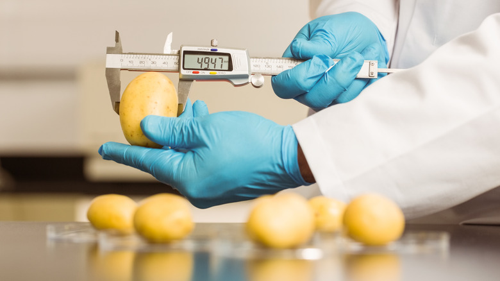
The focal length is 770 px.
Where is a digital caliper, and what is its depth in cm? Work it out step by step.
Position in the image: (203, 67)
Opposite edges: (106, 67), (395, 70)
Span in pixels = sqrt((395 - 106)**2 + (70 - 67)**2) = 289 px
Real span ~ 27.6 cm
Depth = focal length * real span / span in pixels = 770 * 27.6 / 289 = 73.5 cm
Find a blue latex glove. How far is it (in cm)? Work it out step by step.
Position in the image: (216, 154)
Opposite edges: (100, 147), (297, 160)
Span in pixels = sqrt((297 - 100)**2 + (160 - 147)**2) = 197 px
Real span ~ 15.6 cm
Depth = focal length * real span / span in pixels = 770 * 15.6 / 197 = 61.0 cm
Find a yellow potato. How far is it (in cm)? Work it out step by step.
Position in the image: (146, 104)
Opposite edges: (127, 141), (162, 74)
Span in pixels = sqrt((162 - 127)**2 + (141 - 74)**2) = 76 px
Real span ~ 6.4 cm
Depth = focal length * real span / span in pixels = 770 * 6.4 / 76 = 64.8 cm
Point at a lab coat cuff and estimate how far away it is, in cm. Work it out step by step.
Position in the image: (319, 159)
Opposite edges: (300, 120), (339, 199)
Span in pixels = sqrt((339 - 300)**2 + (199 - 120)**2) = 88 px
Real span ~ 6.6 cm
Depth = focal length * real span / span in pixels = 770 * 6.6 / 88 = 57.8 cm
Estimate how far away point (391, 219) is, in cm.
48.6
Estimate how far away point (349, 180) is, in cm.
57.5
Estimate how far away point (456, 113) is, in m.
0.565
